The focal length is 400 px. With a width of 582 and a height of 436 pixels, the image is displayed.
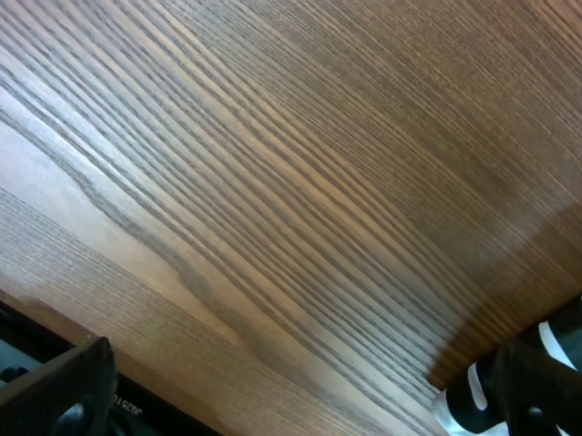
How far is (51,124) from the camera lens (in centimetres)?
23.3

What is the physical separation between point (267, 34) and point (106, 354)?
171 mm

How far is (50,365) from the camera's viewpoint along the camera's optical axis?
0.08 metres

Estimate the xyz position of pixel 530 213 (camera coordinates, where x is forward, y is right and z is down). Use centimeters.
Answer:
(22.6, 14.2, -0.2)

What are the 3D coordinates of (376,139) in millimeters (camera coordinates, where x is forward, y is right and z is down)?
(218, 48, -44)

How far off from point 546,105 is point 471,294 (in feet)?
0.40

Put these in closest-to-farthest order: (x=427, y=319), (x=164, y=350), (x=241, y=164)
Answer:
1. (x=241, y=164)
2. (x=427, y=319)
3. (x=164, y=350)

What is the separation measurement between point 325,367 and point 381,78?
0.20m

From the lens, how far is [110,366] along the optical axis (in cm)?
9.8

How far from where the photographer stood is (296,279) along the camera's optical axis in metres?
0.26

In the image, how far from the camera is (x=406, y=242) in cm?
24.0

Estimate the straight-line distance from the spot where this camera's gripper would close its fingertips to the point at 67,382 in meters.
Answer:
0.05

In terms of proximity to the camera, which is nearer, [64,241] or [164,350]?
[64,241]

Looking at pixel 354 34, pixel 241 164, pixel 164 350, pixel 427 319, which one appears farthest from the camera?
pixel 164 350

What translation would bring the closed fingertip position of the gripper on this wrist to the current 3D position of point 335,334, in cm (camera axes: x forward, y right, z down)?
(17.6, 2.7, 4.7)

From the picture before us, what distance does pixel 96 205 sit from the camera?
0.25 meters

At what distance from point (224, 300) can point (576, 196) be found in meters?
0.23

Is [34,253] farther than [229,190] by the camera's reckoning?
Yes

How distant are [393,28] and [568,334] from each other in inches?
7.69

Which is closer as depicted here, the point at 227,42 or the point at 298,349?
the point at 227,42

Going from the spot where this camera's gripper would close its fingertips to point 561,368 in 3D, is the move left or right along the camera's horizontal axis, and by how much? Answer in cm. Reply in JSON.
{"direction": "right", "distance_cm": 4.9}

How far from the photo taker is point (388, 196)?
0.23 metres

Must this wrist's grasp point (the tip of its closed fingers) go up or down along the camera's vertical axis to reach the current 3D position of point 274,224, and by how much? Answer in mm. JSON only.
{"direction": "up", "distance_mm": 30}

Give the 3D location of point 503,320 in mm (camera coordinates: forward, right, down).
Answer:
(254, 142, 68)

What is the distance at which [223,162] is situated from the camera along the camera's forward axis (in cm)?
23.2

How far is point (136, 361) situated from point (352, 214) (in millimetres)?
197

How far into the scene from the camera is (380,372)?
280 mm
